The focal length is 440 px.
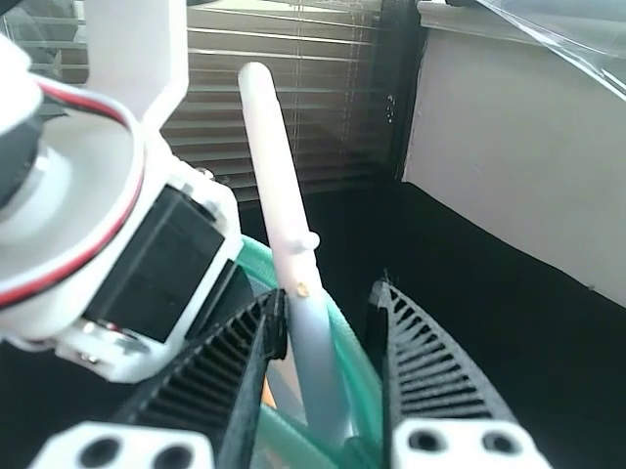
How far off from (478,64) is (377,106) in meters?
0.20

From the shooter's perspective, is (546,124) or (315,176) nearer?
(546,124)

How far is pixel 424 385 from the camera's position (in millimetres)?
92

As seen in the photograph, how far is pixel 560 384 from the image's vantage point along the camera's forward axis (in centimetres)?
43.2

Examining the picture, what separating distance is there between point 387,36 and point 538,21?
0.919 ft

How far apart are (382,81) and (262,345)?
0.71 metres

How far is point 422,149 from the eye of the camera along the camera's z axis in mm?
771

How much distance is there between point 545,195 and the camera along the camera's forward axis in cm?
57.9

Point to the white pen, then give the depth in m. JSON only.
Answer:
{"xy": [285, 225], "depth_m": 0.144}

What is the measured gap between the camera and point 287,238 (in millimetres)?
142

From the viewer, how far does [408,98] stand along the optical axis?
77.7cm

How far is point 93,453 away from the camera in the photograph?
0.07 m

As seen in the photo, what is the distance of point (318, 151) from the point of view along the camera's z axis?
0.77 metres

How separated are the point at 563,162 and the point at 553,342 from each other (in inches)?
8.75

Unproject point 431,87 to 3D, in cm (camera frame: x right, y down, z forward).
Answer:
(17.4, -23.9, 71.8)

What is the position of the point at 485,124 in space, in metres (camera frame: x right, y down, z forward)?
(0.231, -0.158, 0.636)

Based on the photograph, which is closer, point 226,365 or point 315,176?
point 226,365

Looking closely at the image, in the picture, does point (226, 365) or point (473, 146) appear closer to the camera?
point (226, 365)
